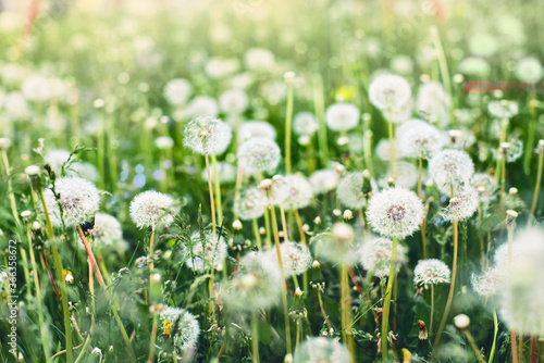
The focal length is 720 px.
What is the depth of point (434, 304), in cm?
56.0
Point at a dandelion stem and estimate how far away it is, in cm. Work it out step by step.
Position in the image: (283, 282)
Edge pixels: (272, 205), (289, 353)
Apparent size = sqrt((289 - 272)^2 + (353 - 205)^2) = 149 px
Actual size ≈ 10.9 cm
Distance from the camera = focal length * actual size / apparent size = 720 * 10.9 / 149 = 52.7 cm
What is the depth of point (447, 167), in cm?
56.4
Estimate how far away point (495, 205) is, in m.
0.626
